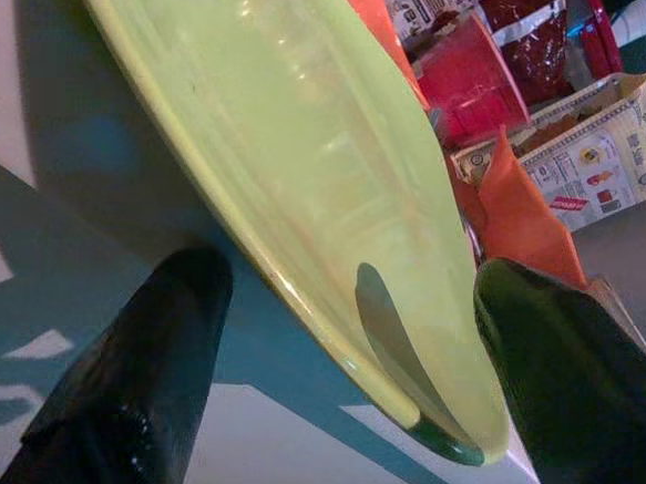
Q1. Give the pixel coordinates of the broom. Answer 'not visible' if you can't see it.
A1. not visible

